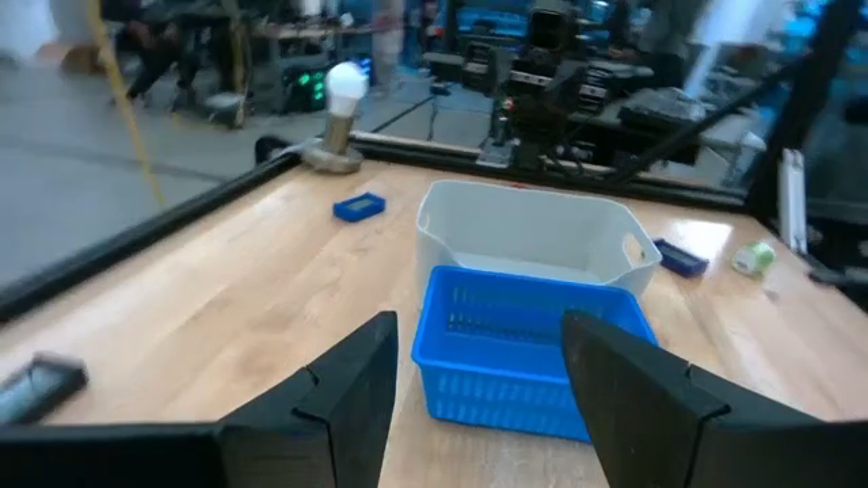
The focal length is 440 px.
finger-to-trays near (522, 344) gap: 25.2 cm
